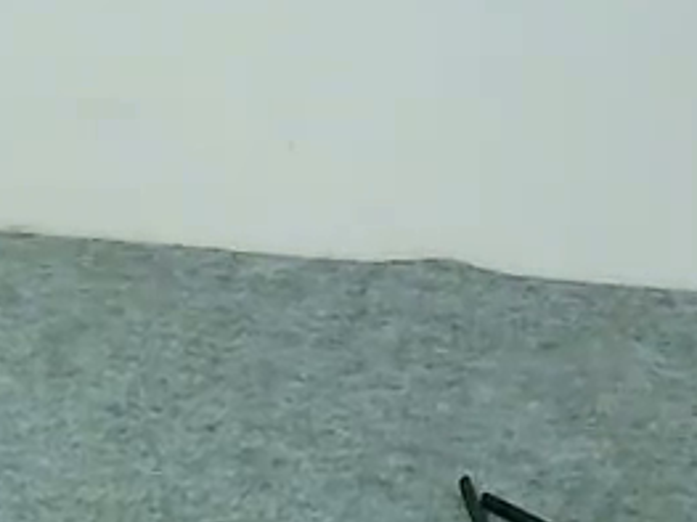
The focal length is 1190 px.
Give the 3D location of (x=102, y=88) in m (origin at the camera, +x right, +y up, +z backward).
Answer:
(-0.097, 0.067, -0.472)

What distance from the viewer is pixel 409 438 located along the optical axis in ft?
1.12

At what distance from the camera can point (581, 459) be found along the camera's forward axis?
33.2 cm

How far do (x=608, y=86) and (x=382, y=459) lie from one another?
0.17 metres

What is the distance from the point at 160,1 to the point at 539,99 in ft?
0.47

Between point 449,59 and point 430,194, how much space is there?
0.05m

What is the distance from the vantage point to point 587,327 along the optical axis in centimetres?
38.5

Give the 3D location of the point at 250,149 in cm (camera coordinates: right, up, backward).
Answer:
(-3.8, 4.3, -46.6)

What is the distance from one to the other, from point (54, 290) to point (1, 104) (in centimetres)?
11.4

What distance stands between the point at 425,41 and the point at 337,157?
5.7cm

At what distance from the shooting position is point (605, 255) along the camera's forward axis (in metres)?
0.45

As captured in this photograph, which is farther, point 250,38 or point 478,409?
point 250,38

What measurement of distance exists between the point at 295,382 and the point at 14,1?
206mm

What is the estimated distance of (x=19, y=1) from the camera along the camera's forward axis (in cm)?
46.7

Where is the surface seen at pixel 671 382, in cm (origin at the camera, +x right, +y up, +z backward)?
(9.7, -3.7, -35.9)

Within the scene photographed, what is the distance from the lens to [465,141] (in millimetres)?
444

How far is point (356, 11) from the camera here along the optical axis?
1.419ft

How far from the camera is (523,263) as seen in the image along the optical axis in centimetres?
45.7

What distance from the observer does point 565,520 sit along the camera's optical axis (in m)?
0.31

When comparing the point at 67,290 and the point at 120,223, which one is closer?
the point at 67,290
